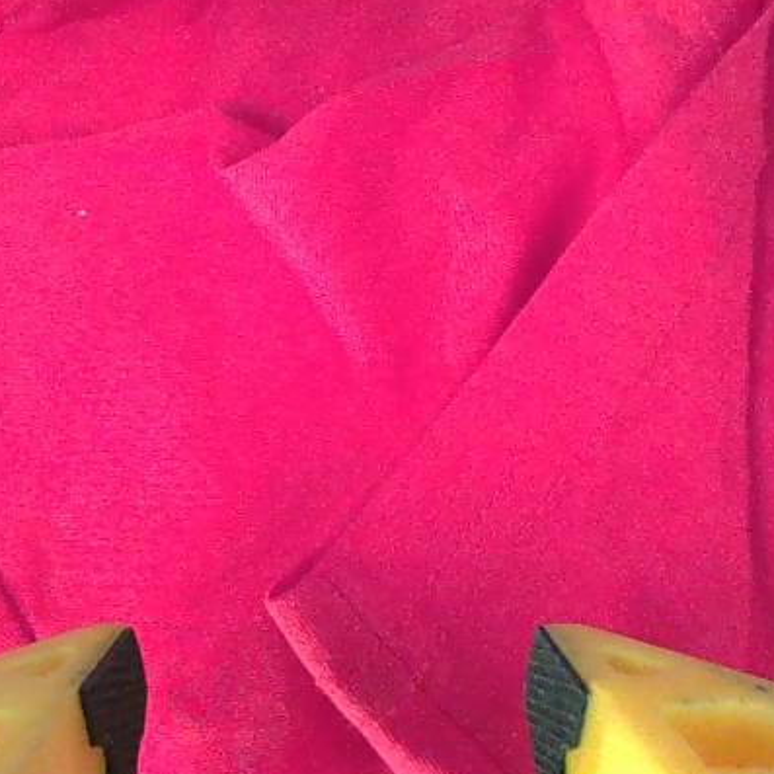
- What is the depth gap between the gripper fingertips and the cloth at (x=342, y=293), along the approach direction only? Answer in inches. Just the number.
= 2.2
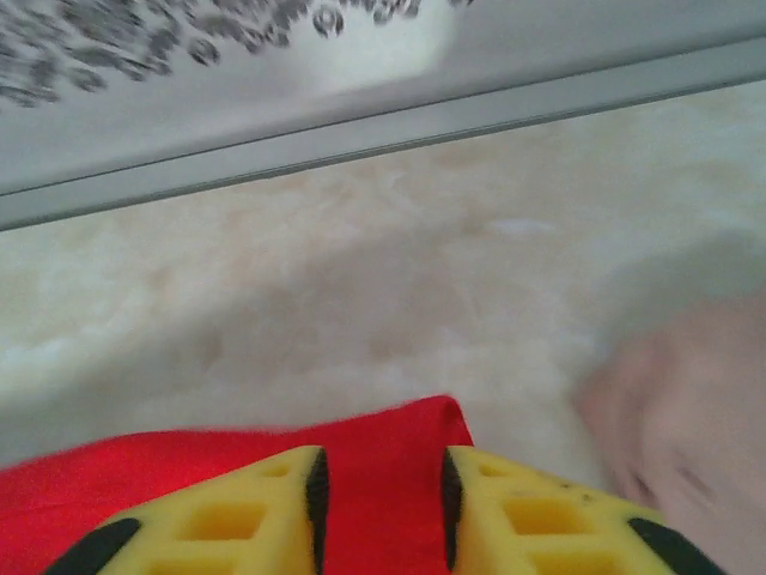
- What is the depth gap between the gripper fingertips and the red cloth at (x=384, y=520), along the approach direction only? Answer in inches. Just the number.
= 1.7
